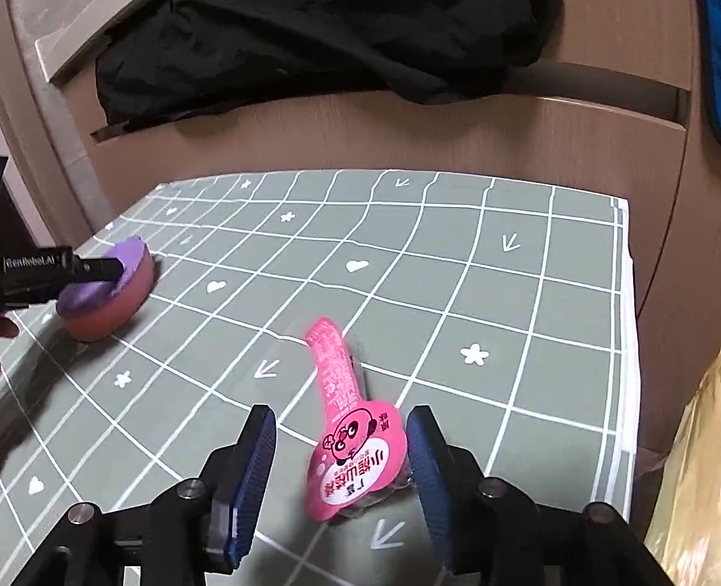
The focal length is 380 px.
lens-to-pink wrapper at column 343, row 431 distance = 0.138 meters
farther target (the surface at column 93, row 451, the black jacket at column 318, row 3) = the black jacket at column 318, row 3
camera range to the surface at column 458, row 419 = 0.158 meters
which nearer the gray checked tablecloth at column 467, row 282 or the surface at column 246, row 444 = the surface at column 246, row 444
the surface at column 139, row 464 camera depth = 0.158 meters
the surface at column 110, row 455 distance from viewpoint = 0.163 meters
